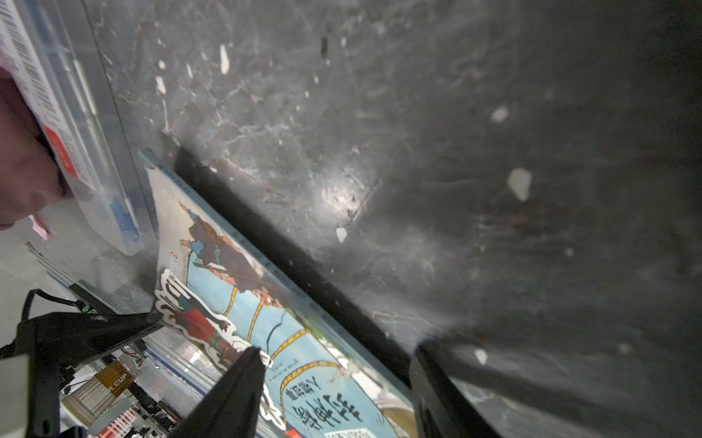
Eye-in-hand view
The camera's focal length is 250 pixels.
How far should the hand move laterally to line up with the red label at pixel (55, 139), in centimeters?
Approximately 13.5 cm left.
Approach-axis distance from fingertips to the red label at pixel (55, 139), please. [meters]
Looks like 0.063 m.
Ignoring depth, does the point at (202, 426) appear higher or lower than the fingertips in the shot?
The point at (202, 426) is lower in the shot.
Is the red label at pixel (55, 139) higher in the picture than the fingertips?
Yes.
